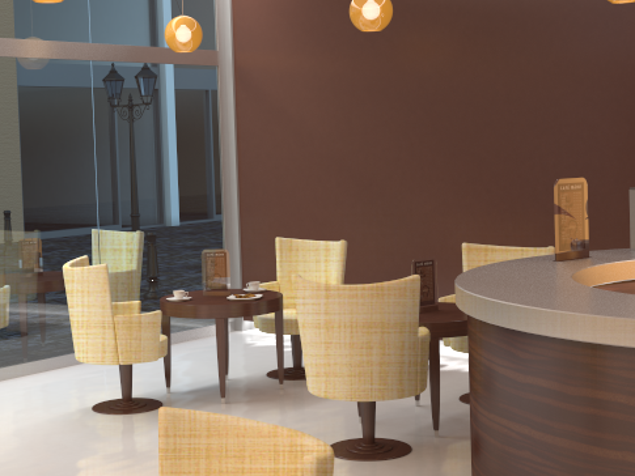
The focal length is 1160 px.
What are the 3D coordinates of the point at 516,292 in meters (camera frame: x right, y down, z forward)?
(0.81, 0.22, 4.79)

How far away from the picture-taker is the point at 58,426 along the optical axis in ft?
24.1

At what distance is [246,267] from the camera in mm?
10882

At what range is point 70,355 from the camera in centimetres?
941

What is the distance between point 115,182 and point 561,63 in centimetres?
378

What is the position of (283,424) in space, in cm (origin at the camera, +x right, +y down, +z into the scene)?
(-21, 116, 726)

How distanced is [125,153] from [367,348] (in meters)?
4.31

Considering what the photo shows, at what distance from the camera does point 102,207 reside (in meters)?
9.66

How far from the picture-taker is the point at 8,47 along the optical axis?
8.84 metres

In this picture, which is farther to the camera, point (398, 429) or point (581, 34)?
point (581, 34)

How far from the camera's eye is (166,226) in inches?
404

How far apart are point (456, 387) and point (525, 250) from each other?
3.57 ft

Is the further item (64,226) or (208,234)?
(208,234)

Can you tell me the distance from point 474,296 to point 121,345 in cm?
337

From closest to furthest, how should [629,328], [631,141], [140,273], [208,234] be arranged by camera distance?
[629,328], [631,141], [140,273], [208,234]

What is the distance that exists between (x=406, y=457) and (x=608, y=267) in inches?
61.7

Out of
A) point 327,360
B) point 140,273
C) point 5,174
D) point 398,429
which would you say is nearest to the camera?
point 327,360

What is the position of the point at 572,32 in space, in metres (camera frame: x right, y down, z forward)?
(1.83, -1.49, 8.42)

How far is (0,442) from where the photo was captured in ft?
22.9

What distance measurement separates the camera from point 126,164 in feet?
32.3

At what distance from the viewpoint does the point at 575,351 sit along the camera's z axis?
14.0 feet

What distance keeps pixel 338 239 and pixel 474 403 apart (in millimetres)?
5205

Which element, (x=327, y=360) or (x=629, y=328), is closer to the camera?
(x=629, y=328)
